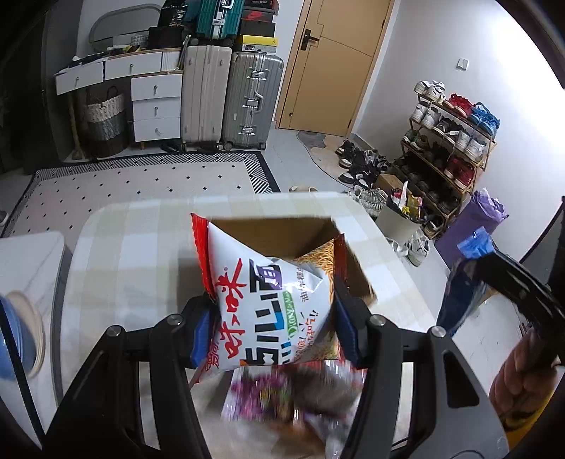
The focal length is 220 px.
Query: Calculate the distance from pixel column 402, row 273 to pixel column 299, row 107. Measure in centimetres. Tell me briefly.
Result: Roughly 253.5cm in a straight line.
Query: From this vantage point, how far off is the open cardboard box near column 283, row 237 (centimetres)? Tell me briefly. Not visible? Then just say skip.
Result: Roughly 43.4cm from the viewpoint.
